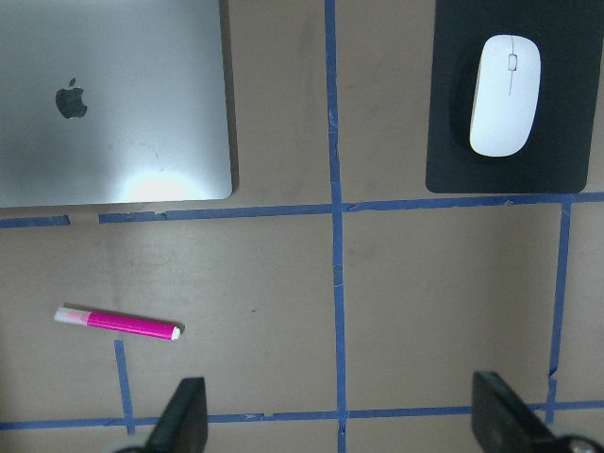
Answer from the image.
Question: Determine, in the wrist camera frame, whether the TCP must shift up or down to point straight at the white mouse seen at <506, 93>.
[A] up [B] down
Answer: A

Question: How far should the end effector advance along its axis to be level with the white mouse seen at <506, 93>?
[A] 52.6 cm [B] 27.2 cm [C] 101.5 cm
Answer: B

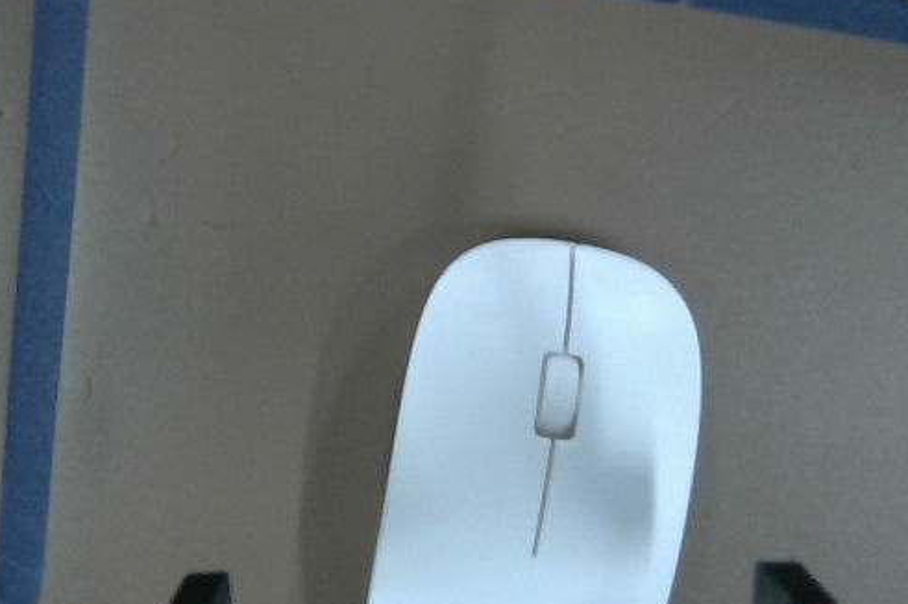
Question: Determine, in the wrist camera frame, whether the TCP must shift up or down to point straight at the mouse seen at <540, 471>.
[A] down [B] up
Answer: B

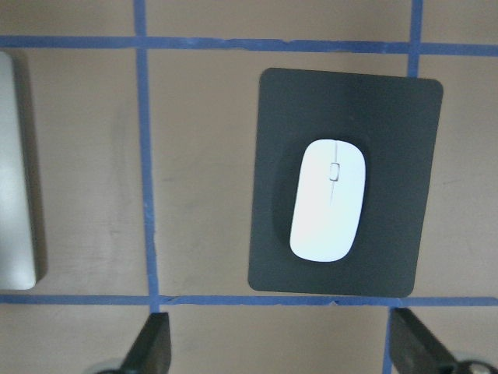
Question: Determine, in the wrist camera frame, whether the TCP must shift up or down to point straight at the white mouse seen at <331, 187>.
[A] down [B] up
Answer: B

